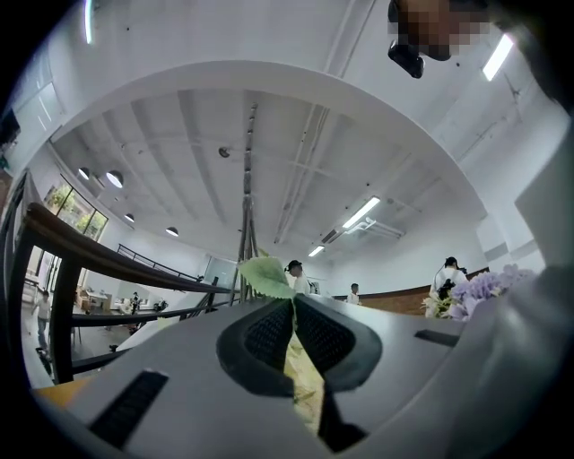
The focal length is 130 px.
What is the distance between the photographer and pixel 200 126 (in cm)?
214.9

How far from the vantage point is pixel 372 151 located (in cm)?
210.3

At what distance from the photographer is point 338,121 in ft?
5.963

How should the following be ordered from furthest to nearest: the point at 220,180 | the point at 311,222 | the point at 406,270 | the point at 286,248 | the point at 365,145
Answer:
the point at 286,248 → the point at 311,222 → the point at 220,180 → the point at 406,270 → the point at 365,145

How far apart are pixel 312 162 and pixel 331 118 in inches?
35.87

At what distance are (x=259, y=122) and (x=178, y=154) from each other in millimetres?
2602

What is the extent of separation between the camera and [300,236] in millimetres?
5805

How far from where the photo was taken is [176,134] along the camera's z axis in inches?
88.81

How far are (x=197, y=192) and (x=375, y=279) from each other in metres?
6.651

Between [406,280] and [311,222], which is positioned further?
[311,222]

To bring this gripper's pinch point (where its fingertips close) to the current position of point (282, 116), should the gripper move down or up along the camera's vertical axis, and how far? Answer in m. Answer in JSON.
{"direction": "up", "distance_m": 2.000}

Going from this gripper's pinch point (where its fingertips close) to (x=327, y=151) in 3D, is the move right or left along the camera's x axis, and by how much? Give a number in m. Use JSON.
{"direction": "right", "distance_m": 0.748}

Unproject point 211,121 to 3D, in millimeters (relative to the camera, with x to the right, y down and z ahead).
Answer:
(-1552, -2161, 2058)

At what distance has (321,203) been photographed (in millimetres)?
3745

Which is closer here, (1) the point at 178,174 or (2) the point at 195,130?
(2) the point at 195,130

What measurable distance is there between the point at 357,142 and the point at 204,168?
3809mm

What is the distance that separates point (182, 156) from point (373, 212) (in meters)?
5.409

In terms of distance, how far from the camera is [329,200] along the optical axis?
357.2 cm

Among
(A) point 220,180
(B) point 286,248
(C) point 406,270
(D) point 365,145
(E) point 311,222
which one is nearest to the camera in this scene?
(D) point 365,145

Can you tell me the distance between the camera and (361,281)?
4.272 metres

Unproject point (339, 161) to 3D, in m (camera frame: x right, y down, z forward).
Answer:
(1.027, -1.374, 2.491)

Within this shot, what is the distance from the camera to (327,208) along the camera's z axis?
3885mm

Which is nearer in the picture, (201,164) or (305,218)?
(201,164)

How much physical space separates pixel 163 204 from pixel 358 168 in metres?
7.772

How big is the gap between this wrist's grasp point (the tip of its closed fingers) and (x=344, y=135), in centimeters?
273.0

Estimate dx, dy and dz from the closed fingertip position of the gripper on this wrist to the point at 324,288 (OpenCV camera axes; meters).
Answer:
(1.696, 2.800, 6.008)

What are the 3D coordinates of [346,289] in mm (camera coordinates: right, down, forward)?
(2333, 2427, 4971)
